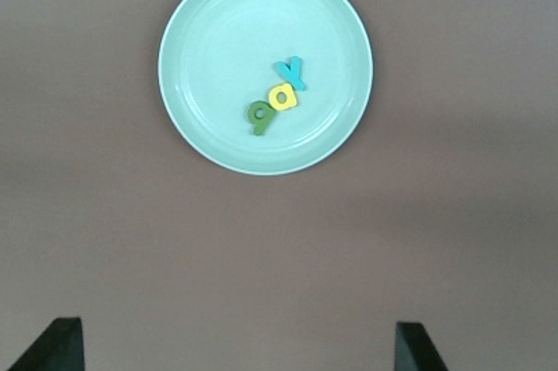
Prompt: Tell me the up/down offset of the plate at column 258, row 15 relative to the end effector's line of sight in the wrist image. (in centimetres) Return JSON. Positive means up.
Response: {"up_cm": 13.7}

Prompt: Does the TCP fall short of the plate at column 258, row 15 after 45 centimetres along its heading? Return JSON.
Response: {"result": false}

